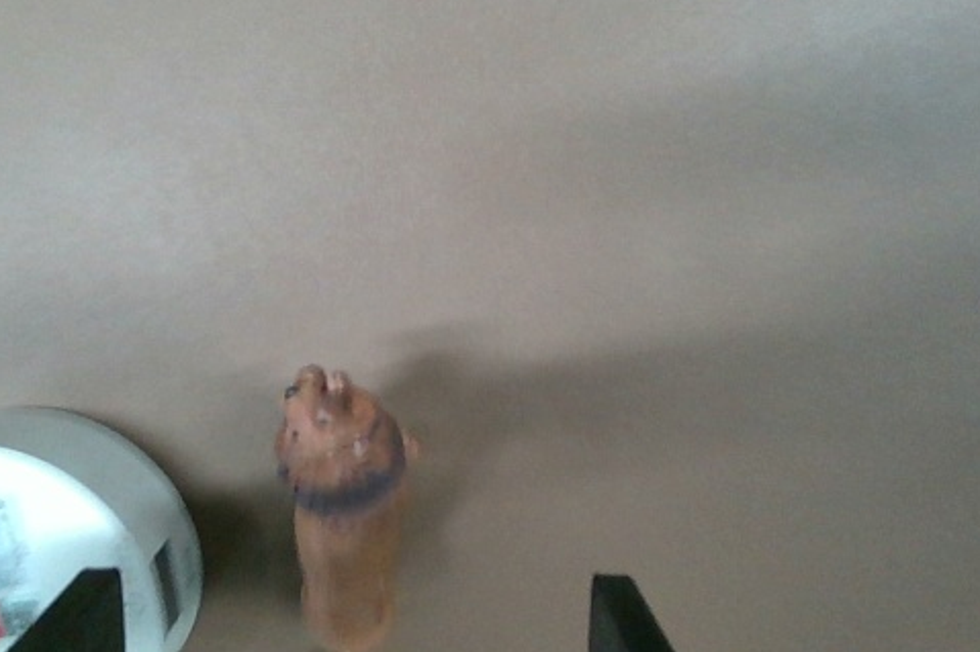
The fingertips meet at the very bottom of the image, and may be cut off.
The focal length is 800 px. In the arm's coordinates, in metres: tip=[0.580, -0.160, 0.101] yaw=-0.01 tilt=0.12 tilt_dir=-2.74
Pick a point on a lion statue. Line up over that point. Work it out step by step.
Lion statue: pixel (342, 514)
Going straight down, the gripper lands at: (391, 521)
Gap right in the picture ≈ -0.010 m
Gap up in the picture ≈ 0.009 m
Picture right, in the arm's axes = (cos(yaw), sin(yaw)) = (cos(-0.01), sin(-0.01)) = (1.000, -0.010)
Picture up, in the arm's axes = (-sin(yaw), cos(yaw)) = (0.010, 1.000)
Move = gap right × picture right + gap up × picture up = -0.010 × (1.000, -0.010) + 0.009 × (0.010, 1.000) = (-0.010, 0.009) m
New position = tip + move = (0.580, -0.160) + (-0.010, 0.009) = (0.570, -0.151) m
Length of the move = √((-0.010)² + 0.009²) = 0.013 m
Lined up already (within 0.02 m)? 0.013 < 0.02, so yes
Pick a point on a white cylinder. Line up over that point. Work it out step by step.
White cylinder: pixel (3, 569)
Going straight down, the gripper lands at: (391, 521)
Gap right in the picture ≈ -0.130 m
Gap up in the picture ≈ -0.027 m
Picture right, in the arm's axes = (cos(yaw), sin(yaw)) = (cos(-0.01), sin(-0.01)) = (1.000, -0.010)
Picture up, in the arm's axes = (-sin(yaw), cos(yaw)) = (0.010, 1.000)
Move = gap right × picture right + gap up × picture up = -0.130 × (1.000, -0.010) + (-0.027) × (0.010, 1.000) = (-0.130, -0.026) m
New position = tip + move = (0.580, -0.160) + (-0.130, -0.026) = (0.450, -0.186) m
Length of the move = √((-0.130)² + (-0.026)²) = 0.133 m
Lined up already (within 0.02 m)? 0.133 ≥ 0.02, so no
